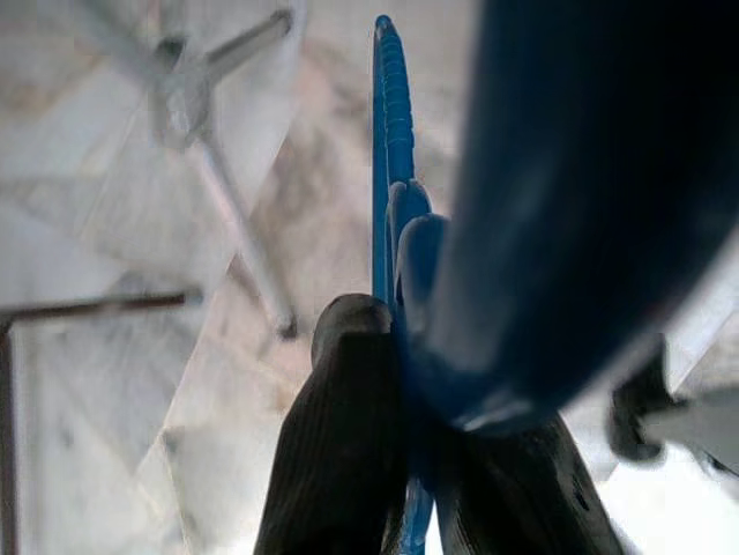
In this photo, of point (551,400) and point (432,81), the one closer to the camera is point (551,400).
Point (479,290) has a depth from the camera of 9.7 centimetres.
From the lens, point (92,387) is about 71.1 centimetres away.
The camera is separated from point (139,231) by 71.3 centimetres.
